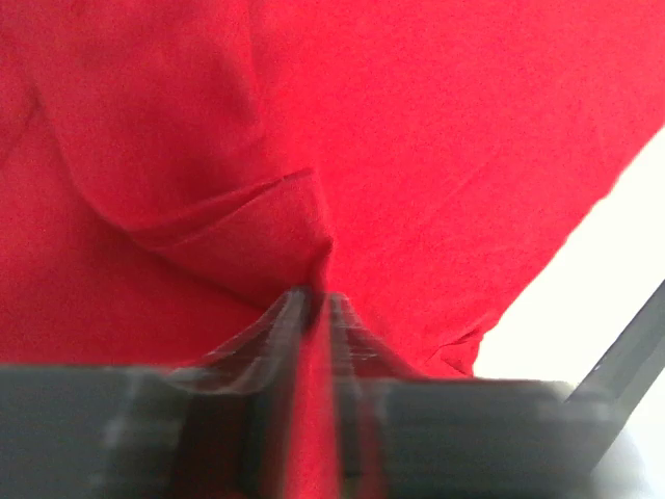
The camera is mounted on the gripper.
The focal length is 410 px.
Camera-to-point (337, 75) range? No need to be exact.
8 inches
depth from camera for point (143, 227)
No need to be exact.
7 inches
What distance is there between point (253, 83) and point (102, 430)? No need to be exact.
7 inches
